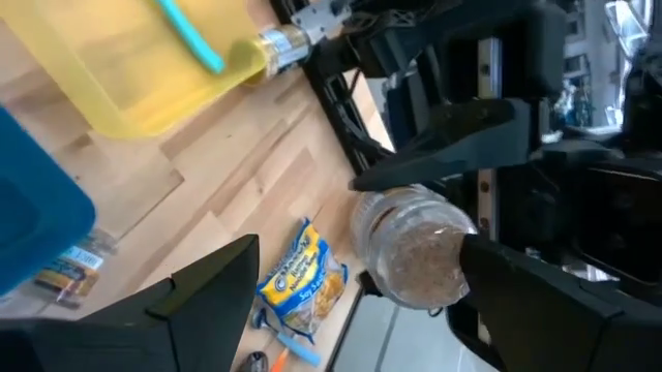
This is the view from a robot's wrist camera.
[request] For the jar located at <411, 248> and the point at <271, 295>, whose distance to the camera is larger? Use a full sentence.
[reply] Of the two, the jar located at <411, 248> and the point at <271, 295>, the farther is the point at <271, 295>.
